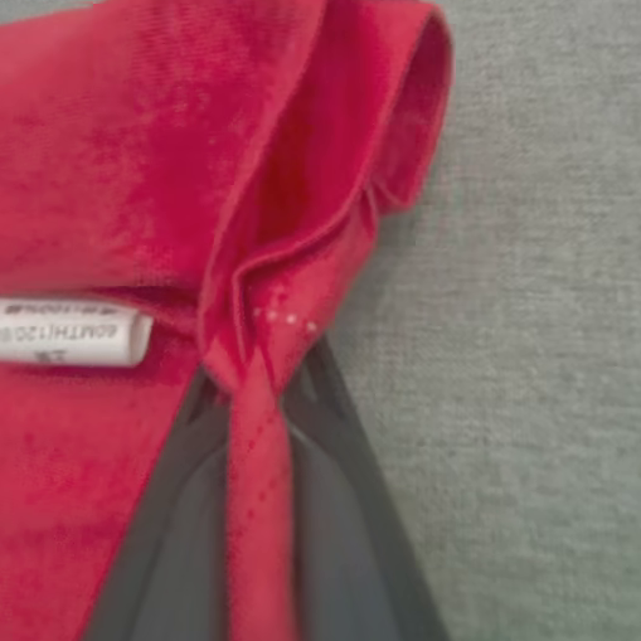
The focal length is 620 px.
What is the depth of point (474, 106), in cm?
12.5
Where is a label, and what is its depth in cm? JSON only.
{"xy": [59, 333], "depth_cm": 9.6}
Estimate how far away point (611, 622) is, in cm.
7.5
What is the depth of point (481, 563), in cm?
8.2
